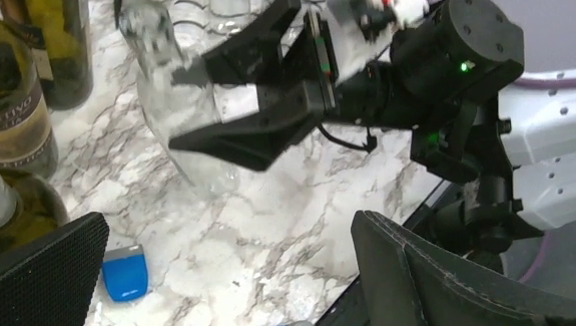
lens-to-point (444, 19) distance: 29.3 cm
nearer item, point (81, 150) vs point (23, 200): Point (23, 200)
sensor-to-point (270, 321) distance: 47.5 cm
